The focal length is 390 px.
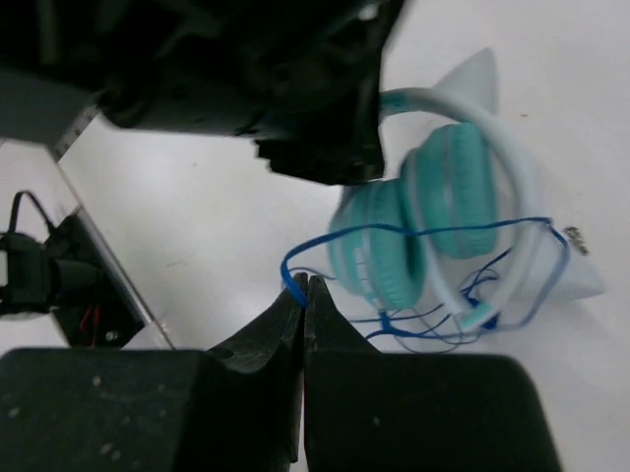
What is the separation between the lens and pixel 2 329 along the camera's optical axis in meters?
0.549

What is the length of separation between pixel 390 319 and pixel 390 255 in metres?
0.165

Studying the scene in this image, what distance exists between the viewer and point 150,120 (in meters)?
0.129

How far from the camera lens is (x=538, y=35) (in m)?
0.370

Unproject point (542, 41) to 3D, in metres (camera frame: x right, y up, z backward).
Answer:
(0.211, 0.184, -0.368)

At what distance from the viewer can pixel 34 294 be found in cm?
38.5

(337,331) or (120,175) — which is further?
(120,175)

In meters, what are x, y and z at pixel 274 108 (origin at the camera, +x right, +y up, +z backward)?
(-0.021, 0.053, -0.163)

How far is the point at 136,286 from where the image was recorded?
484 mm

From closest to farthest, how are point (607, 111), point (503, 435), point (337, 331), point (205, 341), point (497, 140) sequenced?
point (503, 435)
point (337, 331)
point (497, 140)
point (607, 111)
point (205, 341)

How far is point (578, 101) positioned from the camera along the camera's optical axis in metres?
0.351

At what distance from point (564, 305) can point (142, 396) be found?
379 mm

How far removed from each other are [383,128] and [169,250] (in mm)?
293

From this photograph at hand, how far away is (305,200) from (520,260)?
24.9 centimetres

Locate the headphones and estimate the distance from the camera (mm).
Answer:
[443,188], 222 mm

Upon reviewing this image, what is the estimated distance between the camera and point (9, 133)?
4.26 inches

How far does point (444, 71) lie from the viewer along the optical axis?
1.295 ft

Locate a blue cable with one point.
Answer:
(512, 222)
